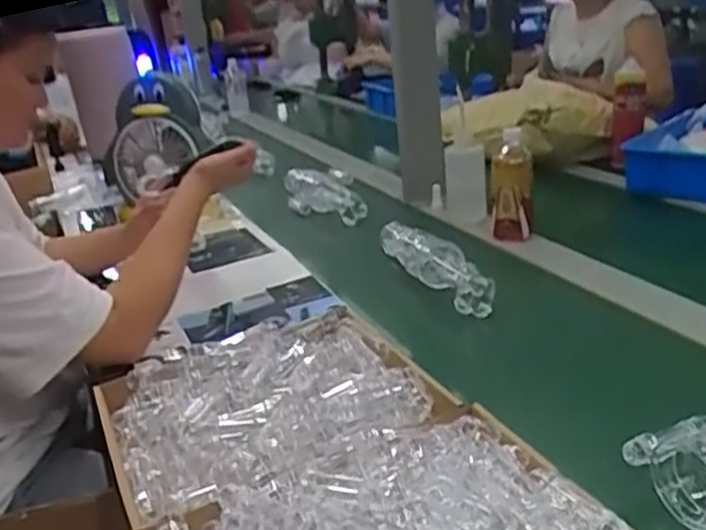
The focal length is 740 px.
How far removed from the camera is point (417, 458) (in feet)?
1.907

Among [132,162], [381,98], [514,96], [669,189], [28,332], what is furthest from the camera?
[381,98]

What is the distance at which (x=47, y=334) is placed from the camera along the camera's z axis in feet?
2.716

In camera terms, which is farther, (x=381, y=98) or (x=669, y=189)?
(x=381, y=98)

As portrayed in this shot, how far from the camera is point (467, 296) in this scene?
38.71 inches

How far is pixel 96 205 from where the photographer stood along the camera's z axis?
156.6 centimetres

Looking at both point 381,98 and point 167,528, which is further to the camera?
point 381,98

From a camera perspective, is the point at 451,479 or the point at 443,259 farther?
the point at 443,259

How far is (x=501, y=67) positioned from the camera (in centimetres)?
204.6

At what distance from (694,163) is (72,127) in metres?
1.465

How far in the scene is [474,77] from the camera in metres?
2.013

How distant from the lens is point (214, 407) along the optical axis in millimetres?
752

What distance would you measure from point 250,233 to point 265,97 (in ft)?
4.853

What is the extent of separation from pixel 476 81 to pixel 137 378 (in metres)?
1.492

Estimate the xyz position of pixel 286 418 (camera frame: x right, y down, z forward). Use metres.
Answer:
(-0.063, 0.146, 0.708)

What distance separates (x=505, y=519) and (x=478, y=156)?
2.903 ft

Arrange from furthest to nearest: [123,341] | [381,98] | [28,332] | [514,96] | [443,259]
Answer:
[381,98] → [514,96] → [443,259] → [123,341] → [28,332]

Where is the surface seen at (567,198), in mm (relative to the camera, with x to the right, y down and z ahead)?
(476, -148, 1628)

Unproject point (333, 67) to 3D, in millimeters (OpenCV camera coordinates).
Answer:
(-76, -769, 2893)

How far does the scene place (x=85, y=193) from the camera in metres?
1.540

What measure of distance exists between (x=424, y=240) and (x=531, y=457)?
527 mm

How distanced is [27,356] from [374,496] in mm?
472

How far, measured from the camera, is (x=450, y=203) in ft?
4.580
